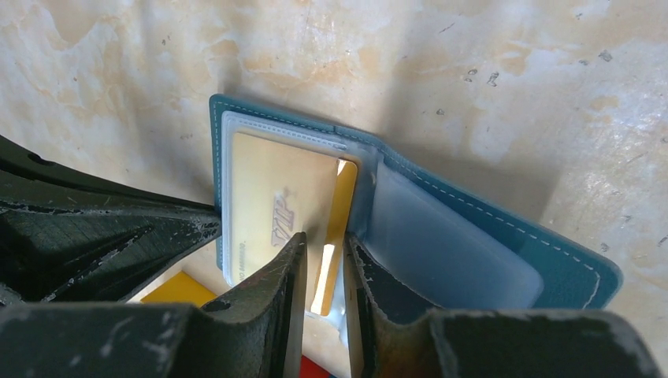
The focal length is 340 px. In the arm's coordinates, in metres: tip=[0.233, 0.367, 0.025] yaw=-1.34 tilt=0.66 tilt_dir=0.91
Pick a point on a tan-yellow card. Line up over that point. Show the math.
Tan-yellow card: pixel (283, 180)
Spot straight below the gripper: (325, 238)
Gap right in the picture ≈ -0.017 m
Gap up in the picture ≈ 0.025 m
Picture right, in the arm's axes = (cos(yaw), sin(yaw)) = (cos(-1.34), sin(-1.34)) = (0.229, -0.973)
Picture up, in the arm's axes = (-sin(yaw), cos(yaw)) = (0.973, 0.229)
Move = gap right * picture right + gap up * picture up = -0.017 * (0.229, -0.973) + 0.025 * (0.973, 0.229) = (0.020, 0.022) m
New position = tip + move = (0.233, 0.367) + (0.020, 0.022) = (0.253, 0.389) m
Distance to move = sqrt(0.020^2 + 0.022^2) = 0.030 m
Lined up already (within 0.02 m)? 0.030 >= 0.02, so no
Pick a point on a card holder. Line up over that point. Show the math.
Card holder: pixel (553, 275)
Spot straight below the gripper: (325, 238)
Gap right in the picture ≈ 0.084 m
Gap up in the picture ≈ 0.009 m (as if seen from straight overhead; perspective puts the point's pixel below the landing spot)
Picture right, in the arm's axes = (cos(yaw), sin(yaw)) = (cos(-1.34), sin(-1.34)) = (0.229, -0.973)
Picture up, in the arm's axes = (-sin(yaw), cos(yaw)) = (0.973, 0.229)
Move = gap right * picture right + gap up * picture up = 0.084 * (0.229, -0.973) + 0.009 * (0.973, 0.229) = (0.028, -0.080) m
New position = tip + move = (0.233, 0.367) + (0.028, -0.080) = (0.261, 0.287) m
Distance to move = sqrt(0.028^2 + (-0.080)^2) = 0.085 m
Lined up already (within 0.02 m)? 0.085 >= 0.02, so no
